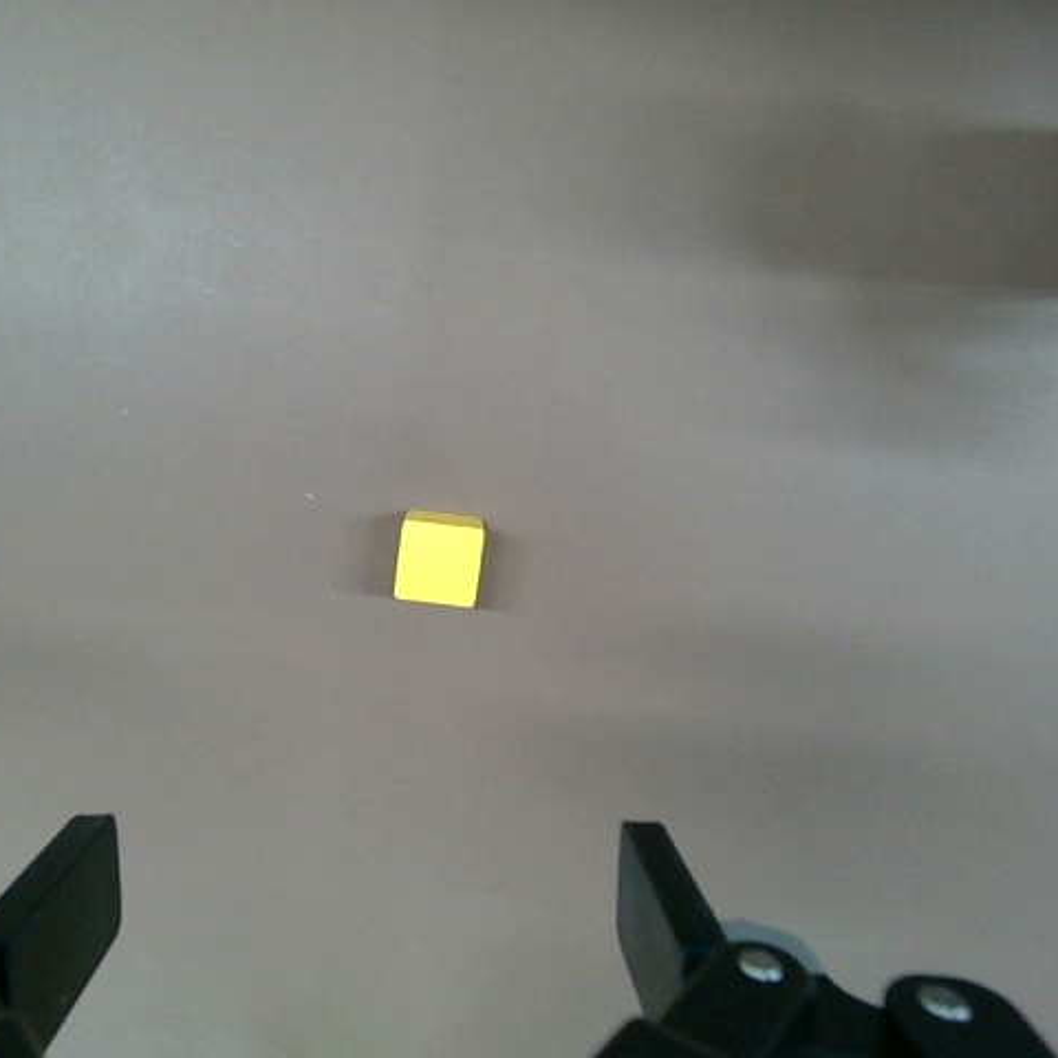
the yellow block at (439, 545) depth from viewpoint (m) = 0.514
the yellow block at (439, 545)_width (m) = 0.049
